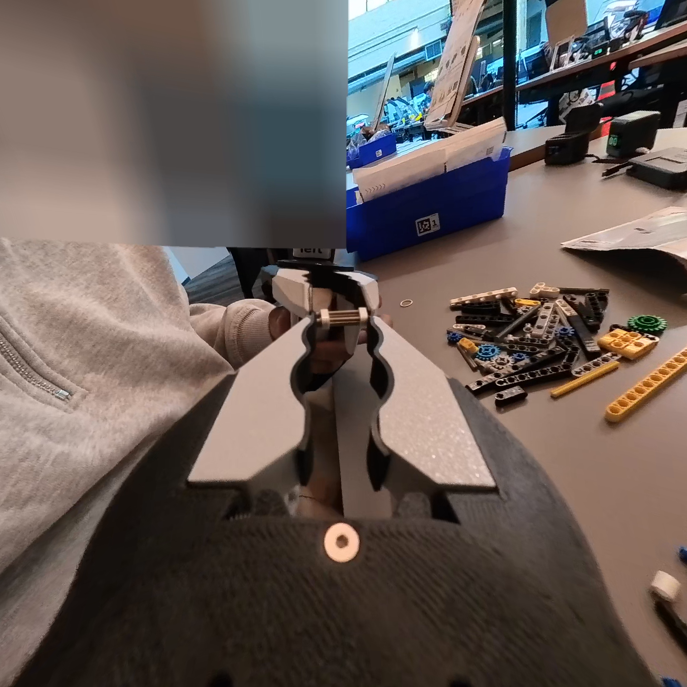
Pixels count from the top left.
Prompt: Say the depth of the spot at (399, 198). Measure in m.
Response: Roughly 0.484m

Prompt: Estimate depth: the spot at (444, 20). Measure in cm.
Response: Roughly 460.2cm

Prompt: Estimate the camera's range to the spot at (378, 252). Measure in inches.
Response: Roughly 21.6in

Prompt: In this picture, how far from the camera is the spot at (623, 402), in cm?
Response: Roughly 18.8cm

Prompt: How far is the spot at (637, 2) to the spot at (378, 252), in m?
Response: Roughly 6.767m

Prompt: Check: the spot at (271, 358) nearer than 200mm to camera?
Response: Yes

